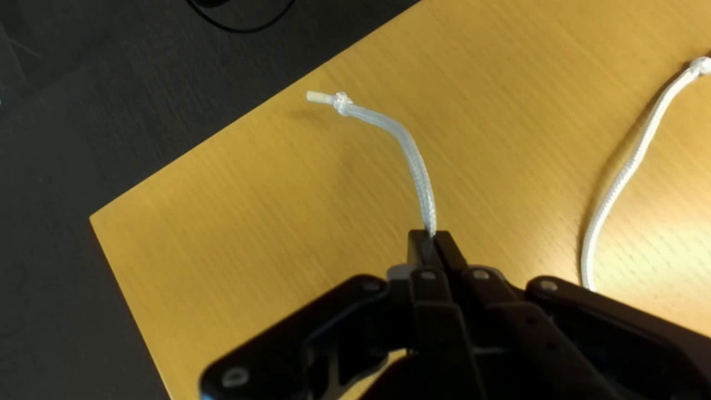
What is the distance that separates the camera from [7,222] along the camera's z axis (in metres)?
1.46

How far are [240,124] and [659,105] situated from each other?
25.3 cm

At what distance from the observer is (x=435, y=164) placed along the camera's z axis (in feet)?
0.82

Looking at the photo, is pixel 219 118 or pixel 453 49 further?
pixel 219 118

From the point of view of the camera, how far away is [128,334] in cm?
133.2

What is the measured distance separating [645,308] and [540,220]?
0.07 meters

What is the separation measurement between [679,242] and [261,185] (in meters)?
0.25

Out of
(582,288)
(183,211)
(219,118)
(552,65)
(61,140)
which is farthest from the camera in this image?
(61,140)

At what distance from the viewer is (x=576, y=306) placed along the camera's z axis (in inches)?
4.35

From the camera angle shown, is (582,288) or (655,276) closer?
(582,288)

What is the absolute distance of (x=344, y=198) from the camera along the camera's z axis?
0.848ft

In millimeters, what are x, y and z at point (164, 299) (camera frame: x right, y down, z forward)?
(-129, 65, 272)

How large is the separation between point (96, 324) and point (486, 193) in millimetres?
1514

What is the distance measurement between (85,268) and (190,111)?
643mm

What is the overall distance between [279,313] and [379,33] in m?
0.19

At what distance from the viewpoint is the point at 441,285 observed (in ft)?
0.40

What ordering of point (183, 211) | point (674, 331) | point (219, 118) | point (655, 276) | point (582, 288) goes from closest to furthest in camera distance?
1. point (674, 331)
2. point (582, 288)
3. point (655, 276)
4. point (183, 211)
5. point (219, 118)

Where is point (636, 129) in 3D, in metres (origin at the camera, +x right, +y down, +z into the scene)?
(0.160, -0.042, 0.234)

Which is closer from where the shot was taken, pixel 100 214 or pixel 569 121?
pixel 569 121

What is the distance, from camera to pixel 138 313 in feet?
0.90

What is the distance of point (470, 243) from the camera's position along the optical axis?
0.24m

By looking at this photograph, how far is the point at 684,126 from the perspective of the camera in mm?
230

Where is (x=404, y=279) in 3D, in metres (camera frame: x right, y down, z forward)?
(0.015, 0.025, 0.133)
